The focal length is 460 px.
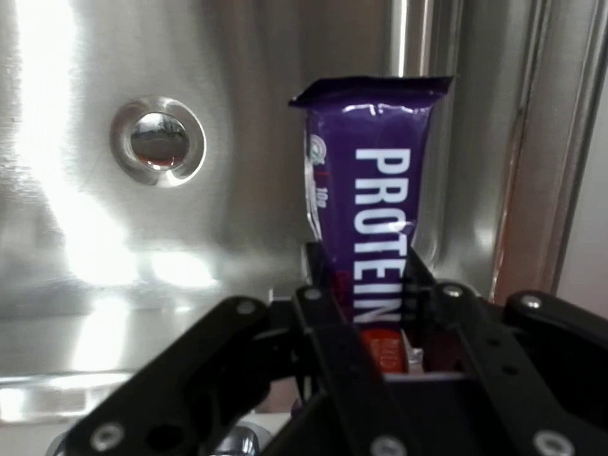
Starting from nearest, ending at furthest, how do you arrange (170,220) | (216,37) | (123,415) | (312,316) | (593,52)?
1. (123,415)
2. (312,316)
3. (593,52)
4. (216,37)
5. (170,220)

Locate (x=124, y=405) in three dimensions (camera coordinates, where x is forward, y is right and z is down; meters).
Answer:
(0.085, -0.034, 0.033)

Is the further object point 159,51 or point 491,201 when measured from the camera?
point 159,51

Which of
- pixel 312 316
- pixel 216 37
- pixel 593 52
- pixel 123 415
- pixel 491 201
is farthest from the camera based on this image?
pixel 216 37

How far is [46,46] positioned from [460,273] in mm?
308

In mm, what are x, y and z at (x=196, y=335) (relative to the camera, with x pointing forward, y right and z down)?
(108, -25, 25)

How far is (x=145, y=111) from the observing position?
32.1 cm

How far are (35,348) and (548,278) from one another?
0.325 m

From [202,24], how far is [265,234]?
15.4 cm

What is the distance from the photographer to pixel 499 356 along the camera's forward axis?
0.095 metres

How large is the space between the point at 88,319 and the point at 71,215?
80 mm

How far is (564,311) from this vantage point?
12.1 centimetres

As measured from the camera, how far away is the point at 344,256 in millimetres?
144

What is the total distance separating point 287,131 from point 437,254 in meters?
0.133

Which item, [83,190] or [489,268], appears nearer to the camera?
[489,268]

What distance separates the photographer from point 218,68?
310 mm

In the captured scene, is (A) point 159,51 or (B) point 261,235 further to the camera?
(B) point 261,235

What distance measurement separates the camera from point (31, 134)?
1.037 feet

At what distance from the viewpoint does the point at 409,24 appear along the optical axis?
29.1 cm

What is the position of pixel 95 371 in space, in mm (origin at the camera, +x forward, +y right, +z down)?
(288, -133, 92)

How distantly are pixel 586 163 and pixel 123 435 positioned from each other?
25.0 cm

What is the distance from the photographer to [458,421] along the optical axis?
0.280 ft

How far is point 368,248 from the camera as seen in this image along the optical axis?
0.144 meters
